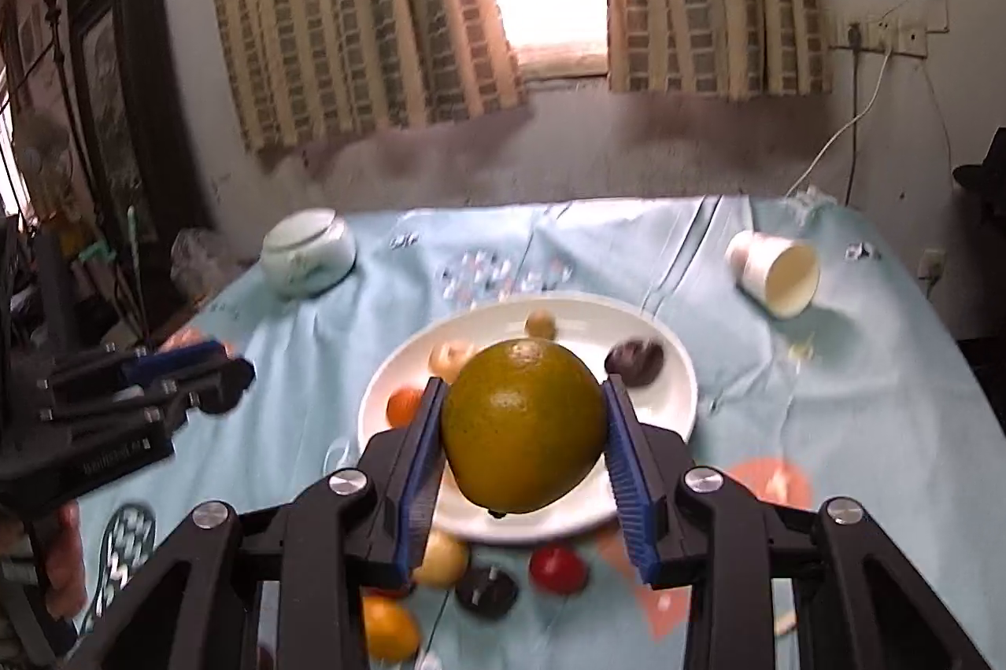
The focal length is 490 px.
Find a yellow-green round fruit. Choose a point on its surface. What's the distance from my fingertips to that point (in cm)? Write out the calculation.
Where the fingertips would meet: at (532, 401), depth ≈ 12.9 cm
Yellow-green round fruit: at (523, 412), depth ≈ 9.6 cm
Ahead = object depth - fingertip depth = 9.6 - 12.9 = -3.3 cm
Right of the fingertips ≈ -0.2 cm
Down from the fingertips ≈ -0.7 cm
Distance = sqrt(ahead^2 + right^2 + down^2) = sqrt((-3.3)^2 + (-0.2)^2 + (-0.7)^2) = 3.4 cm
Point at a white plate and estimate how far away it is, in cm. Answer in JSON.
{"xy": [589, 323], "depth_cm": 43.3}
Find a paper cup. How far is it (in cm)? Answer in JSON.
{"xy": [777, 270], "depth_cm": 39.6}
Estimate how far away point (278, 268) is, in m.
0.58
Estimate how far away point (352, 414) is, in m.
0.39
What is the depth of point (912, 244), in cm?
97.2
